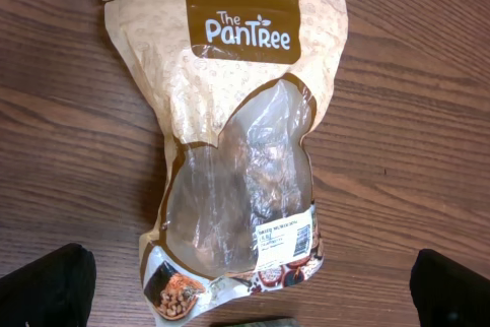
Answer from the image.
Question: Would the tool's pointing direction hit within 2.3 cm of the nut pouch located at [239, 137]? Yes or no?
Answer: Yes.

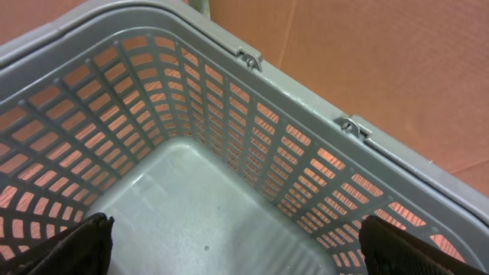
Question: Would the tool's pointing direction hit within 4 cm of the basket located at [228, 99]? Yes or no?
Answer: Yes.

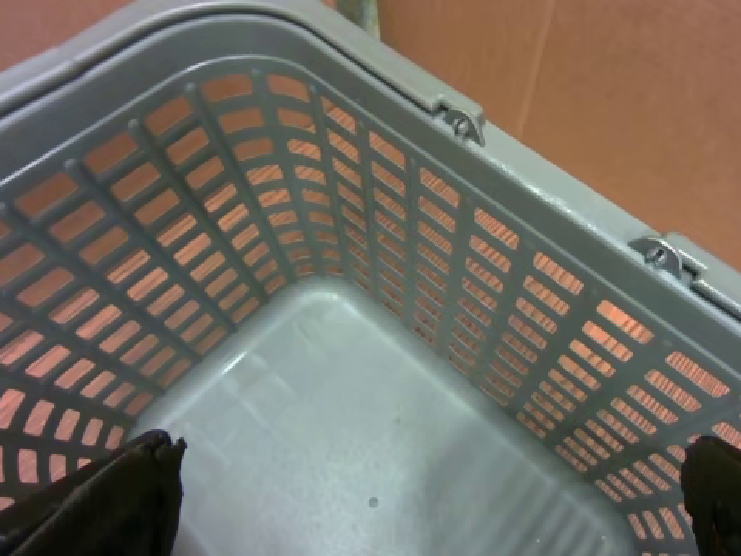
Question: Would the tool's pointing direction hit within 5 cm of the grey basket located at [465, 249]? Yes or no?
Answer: Yes.

